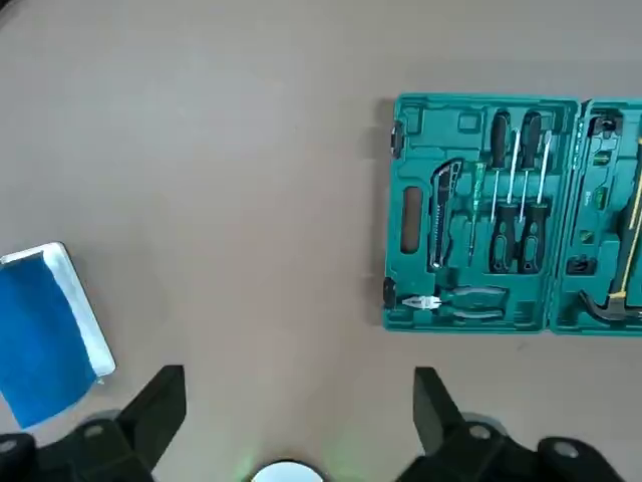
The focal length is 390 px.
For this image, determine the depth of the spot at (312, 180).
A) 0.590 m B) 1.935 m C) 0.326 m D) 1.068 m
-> A
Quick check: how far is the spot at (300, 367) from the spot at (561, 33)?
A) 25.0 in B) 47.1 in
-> A
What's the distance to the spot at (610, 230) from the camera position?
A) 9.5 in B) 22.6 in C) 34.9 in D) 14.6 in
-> B
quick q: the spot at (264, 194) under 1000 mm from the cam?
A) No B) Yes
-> B
